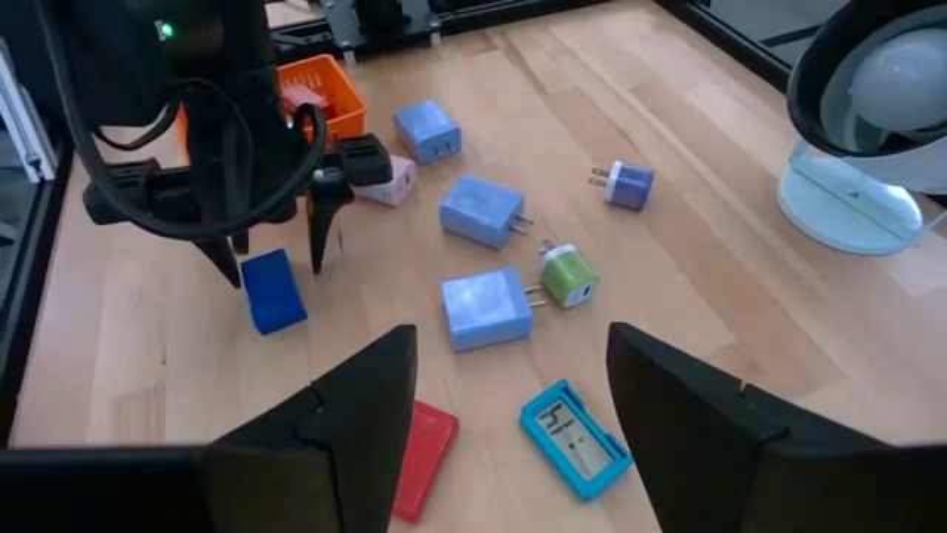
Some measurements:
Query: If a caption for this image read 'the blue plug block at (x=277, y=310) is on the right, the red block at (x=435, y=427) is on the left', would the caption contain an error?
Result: Yes
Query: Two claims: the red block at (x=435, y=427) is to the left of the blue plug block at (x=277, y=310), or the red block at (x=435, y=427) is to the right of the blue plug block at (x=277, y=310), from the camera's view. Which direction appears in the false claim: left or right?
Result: Left
